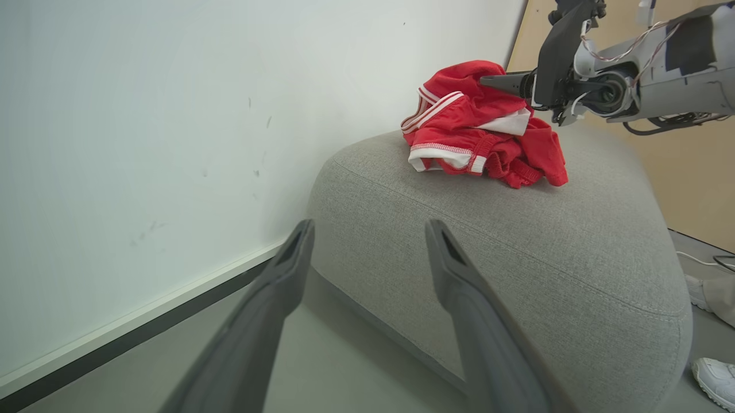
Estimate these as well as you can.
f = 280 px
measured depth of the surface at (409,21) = 65.5 centimetres
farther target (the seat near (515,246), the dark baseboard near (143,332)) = the dark baseboard
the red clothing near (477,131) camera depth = 36.5 centimetres
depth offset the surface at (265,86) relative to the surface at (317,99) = -9.5 centimetres
